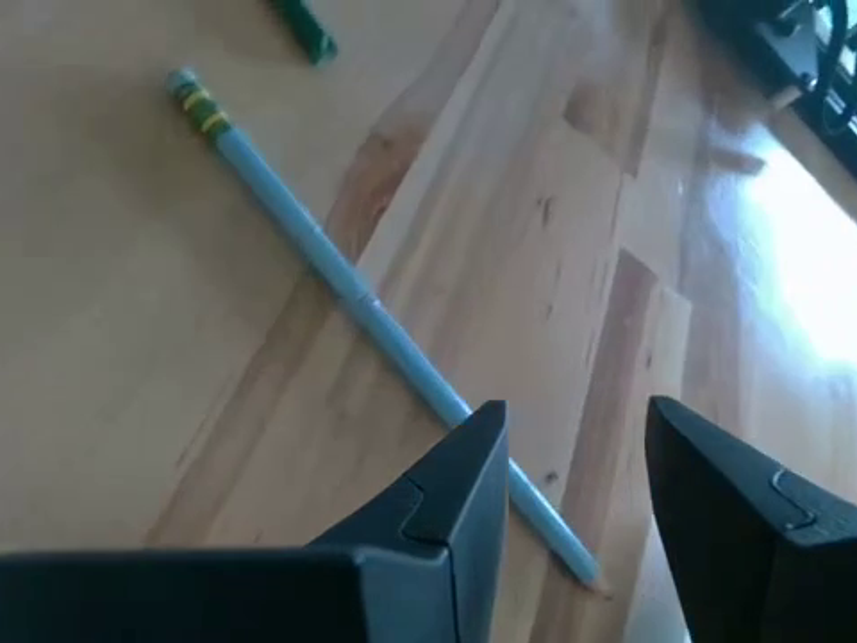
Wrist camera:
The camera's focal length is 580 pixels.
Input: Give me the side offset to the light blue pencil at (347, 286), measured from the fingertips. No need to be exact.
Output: Left: 6 cm
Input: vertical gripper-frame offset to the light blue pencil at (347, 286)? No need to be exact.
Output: Up: 1 cm
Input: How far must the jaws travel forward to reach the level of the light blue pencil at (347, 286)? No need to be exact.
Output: 5 cm
